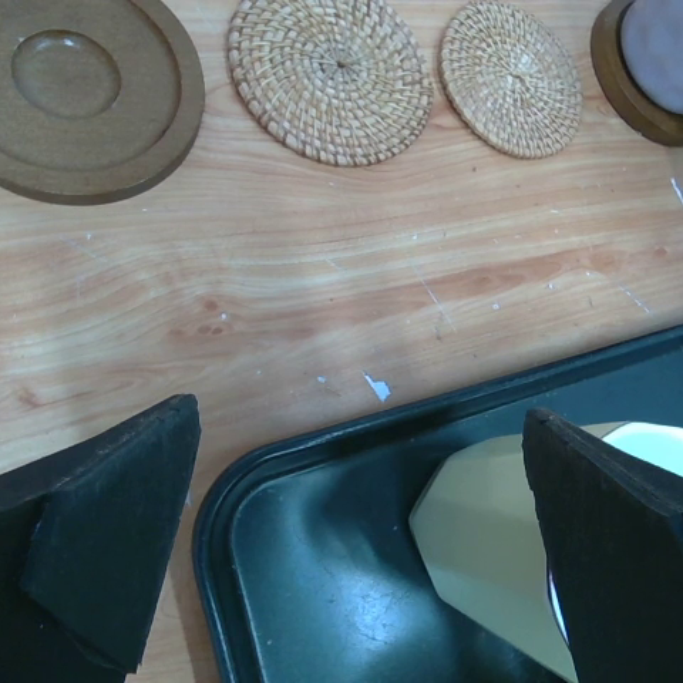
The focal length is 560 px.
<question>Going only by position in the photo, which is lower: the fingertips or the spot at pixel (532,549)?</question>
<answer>the spot at pixel (532,549)</answer>
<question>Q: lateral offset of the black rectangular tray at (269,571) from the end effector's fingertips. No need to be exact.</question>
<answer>left 4 cm</answer>
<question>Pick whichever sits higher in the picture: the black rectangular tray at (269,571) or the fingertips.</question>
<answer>the fingertips</answer>
